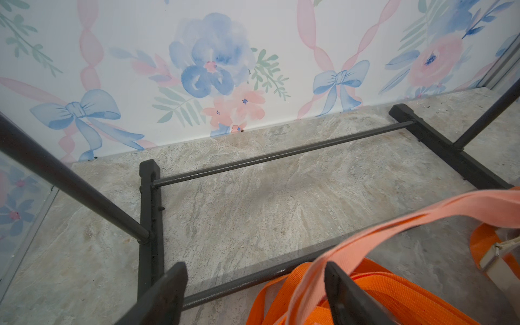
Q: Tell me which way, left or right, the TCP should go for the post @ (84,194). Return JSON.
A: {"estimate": "left"}
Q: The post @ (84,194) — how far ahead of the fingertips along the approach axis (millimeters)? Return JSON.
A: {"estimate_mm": 78}
